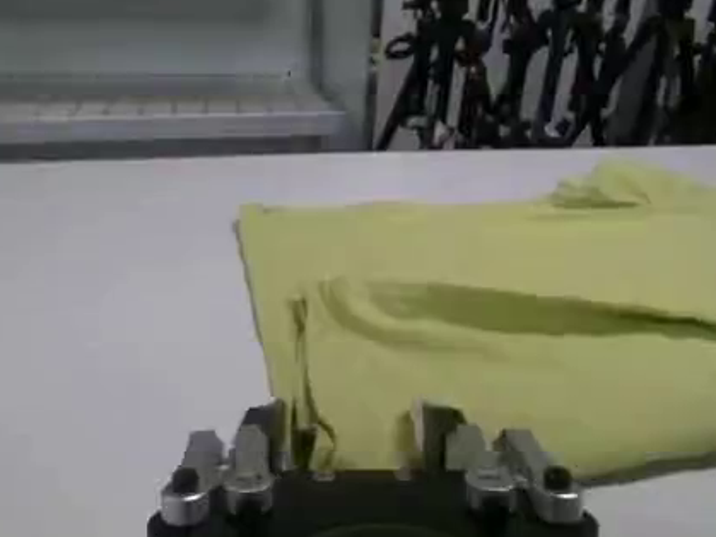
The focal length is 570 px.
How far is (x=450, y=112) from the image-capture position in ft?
3.806

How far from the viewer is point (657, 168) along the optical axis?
0.566 meters

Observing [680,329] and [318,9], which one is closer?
[680,329]

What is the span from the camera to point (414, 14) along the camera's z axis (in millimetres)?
1245

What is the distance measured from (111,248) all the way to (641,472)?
0.321 m

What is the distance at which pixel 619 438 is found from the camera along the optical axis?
230 millimetres

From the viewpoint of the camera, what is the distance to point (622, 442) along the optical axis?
0.749 ft

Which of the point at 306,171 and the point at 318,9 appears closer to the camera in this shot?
the point at 306,171

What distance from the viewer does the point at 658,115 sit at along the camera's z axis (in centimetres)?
128.7

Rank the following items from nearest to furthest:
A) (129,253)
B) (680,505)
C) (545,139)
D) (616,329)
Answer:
(680,505), (616,329), (129,253), (545,139)

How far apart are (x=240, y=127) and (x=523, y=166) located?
55.2cm

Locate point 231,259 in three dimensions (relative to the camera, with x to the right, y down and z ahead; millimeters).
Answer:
(-83, -6, 363)

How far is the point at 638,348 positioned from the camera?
0.971 feet

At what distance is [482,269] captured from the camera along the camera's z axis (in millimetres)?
367

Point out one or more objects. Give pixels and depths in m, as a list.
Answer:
- cloth (576, 336): 0.303 m

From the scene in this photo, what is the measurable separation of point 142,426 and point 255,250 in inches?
6.55

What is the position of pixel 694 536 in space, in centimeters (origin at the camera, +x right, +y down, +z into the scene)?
(11.5, 9.2, 19.8)

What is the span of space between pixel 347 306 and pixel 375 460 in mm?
101
